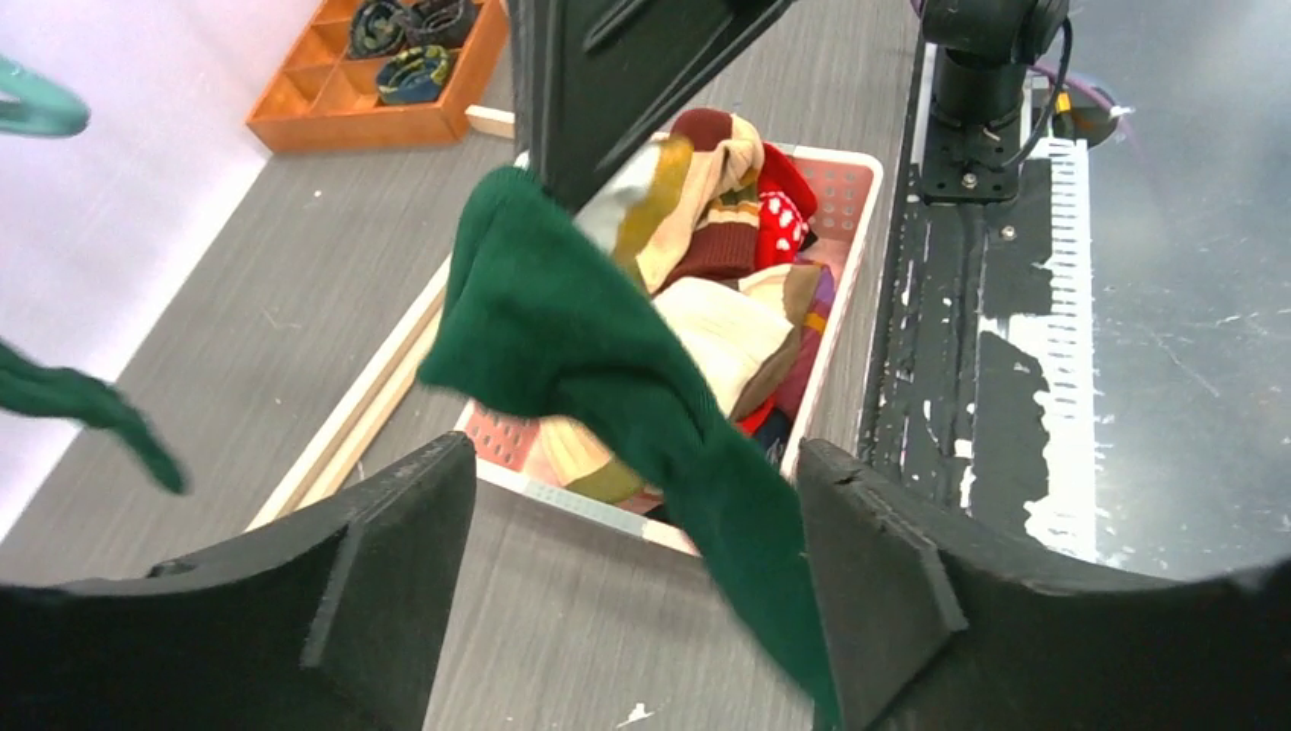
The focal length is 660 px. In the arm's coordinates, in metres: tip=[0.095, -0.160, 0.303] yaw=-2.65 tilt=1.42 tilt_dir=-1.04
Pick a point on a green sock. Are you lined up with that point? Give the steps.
Green sock: at (557, 346)
Going straight down, the gripper lands at: (634, 448)
Error right in the picture ≈ -0.010 m
Error up in the picture ≈ 0.015 m
Picture right, in the arm's axes = (cos(yaw), sin(yaw)) = (cos(-2.65), sin(-2.65)) = (-0.882, -0.472)
Picture up, in the arm's axes = (-sin(yaw), cos(yaw)) = (0.472, -0.882)
Move = error right · picture right + error up · picture up = -0.010 · (-0.882, -0.472) + 0.015 · (0.472, -0.882) = (0.016, -0.009) m
Goal = tip + move = (0.095, -0.160) + (0.016, -0.009) = (0.111, -0.169) m
Length of the move = √(0.016² + (-0.009)²) = 0.018 m
Lined up (within 0.02 m)? 0.018 < 0.02, so yes
